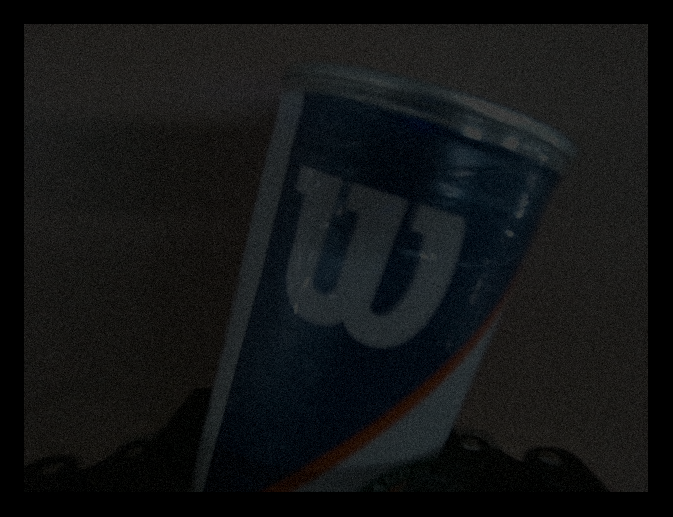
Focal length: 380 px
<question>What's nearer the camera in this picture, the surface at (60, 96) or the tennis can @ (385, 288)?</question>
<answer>tennis can @ (385, 288)</answer>
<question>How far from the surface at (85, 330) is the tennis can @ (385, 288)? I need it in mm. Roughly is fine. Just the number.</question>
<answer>122</answer>
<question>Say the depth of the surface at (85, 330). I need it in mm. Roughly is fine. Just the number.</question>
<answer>145</answer>
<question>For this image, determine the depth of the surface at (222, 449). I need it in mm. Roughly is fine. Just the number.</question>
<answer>107</answer>
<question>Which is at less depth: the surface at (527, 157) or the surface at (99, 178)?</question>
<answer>surface at (527, 157)</answer>
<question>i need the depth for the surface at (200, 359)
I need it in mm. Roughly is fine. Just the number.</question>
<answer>153</answer>
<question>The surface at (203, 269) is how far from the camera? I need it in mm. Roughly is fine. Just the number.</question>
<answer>142</answer>
